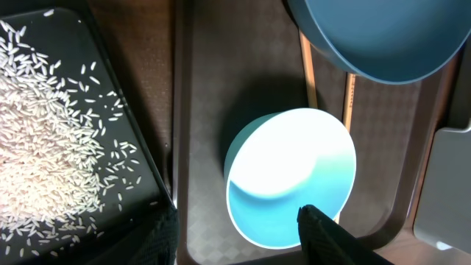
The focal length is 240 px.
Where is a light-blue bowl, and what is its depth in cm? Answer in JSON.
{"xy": [290, 164], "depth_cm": 23.8}
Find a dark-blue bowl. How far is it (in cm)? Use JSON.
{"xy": [390, 40], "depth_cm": 23.2}
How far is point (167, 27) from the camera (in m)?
0.178
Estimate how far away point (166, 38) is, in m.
0.180
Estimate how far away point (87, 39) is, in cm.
16.1
